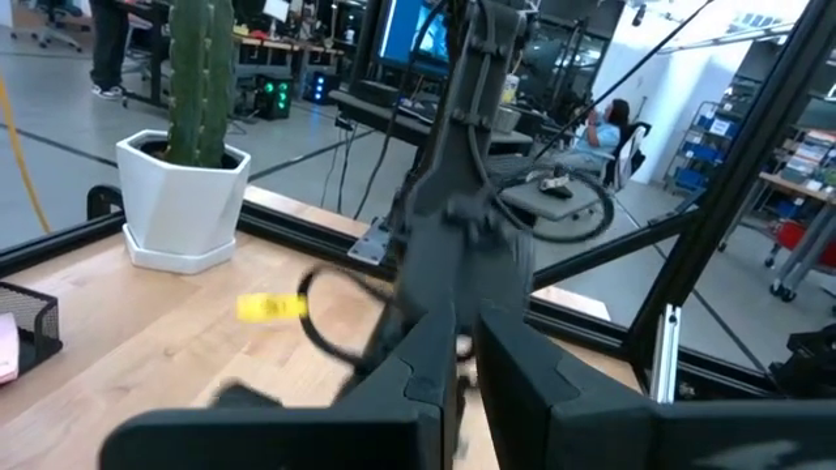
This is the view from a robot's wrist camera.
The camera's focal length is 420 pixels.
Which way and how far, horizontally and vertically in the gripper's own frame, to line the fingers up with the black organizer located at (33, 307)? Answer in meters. You'd move 0.338 meters left and 0.119 meters down.
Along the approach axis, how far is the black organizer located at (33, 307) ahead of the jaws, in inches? Close to 8.4 inches.
